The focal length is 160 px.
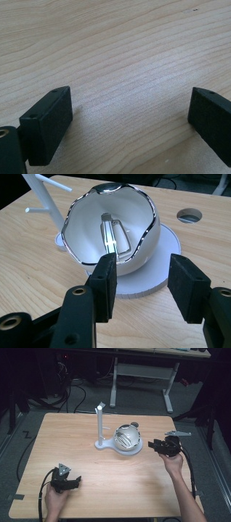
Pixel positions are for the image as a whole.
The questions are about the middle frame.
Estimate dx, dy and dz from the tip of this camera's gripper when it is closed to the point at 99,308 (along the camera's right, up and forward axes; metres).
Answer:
(-0.027, -0.017, -0.032)

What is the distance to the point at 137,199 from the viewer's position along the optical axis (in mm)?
229

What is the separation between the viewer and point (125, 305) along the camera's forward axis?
22.8 cm

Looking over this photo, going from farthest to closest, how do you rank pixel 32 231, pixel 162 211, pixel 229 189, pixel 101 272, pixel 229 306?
1. pixel 229 189
2. pixel 32 231
3. pixel 162 211
4. pixel 101 272
5. pixel 229 306

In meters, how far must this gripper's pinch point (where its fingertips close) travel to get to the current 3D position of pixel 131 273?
0.133

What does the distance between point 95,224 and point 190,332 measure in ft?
0.713

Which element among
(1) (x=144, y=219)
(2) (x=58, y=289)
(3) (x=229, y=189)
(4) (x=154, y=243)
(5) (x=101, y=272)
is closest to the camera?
(5) (x=101, y=272)

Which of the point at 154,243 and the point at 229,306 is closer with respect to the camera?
the point at 229,306

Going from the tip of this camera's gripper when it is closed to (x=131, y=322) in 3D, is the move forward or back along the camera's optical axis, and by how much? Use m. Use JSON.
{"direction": "forward", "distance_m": 0.101}

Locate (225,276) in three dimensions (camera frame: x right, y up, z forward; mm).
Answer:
(161, -22, 215)

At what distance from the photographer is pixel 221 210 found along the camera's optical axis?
296 millimetres

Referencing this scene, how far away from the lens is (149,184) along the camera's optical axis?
5.380ft

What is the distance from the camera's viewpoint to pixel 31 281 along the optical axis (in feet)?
1.003

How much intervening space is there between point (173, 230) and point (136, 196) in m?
0.114

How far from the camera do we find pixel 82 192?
1.571ft

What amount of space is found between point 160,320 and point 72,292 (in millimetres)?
167

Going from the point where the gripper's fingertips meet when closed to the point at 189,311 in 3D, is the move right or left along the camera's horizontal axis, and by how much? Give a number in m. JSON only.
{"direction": "right", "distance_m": 0.018}

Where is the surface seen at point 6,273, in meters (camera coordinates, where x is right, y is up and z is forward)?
(-0.220, -0.026, 0.338)

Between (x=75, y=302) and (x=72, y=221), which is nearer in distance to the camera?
(x=75, y=302)

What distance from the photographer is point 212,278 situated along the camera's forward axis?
0.715ft

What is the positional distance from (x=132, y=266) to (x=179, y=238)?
5.25 inches

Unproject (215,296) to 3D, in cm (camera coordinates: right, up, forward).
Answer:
(4.3, -1.5, 6.3)

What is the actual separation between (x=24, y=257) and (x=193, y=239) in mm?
346

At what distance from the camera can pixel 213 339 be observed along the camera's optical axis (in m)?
0.062

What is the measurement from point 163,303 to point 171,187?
5.262ft

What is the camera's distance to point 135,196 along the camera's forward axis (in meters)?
0.223

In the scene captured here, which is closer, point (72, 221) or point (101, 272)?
point (101, 272)
